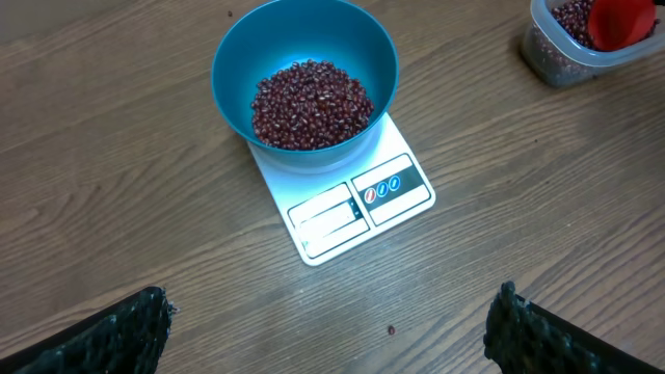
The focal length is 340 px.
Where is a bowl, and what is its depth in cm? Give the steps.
Pixel: (292, 31)
Endpoints: (238, 21), (371, 127)
Apparent size = √((371 - 238)² + (127 - 21)²) = 170 px
Real size ≈ 16.2 cm
Distance from the camera = focal length × real size / apparent size = 340 × 16.2 / 170 = 32.4 cm
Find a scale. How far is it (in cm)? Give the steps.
Pixel: (347, 198)
Endpoints: (278, 207), (408, 144)
Apparent size = √((408 - 278)² + (207 - 144)²) = 144 px
Real size ≈ 15.3 cm
Distance from the camera = focal length × real size / apparent size = 340 × 15.3 / 144 = 36.1 cm
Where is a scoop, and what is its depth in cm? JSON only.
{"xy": [621, 19], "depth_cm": 35.9}
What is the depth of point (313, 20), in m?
0.34
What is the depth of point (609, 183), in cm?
36.7
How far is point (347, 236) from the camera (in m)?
0.34
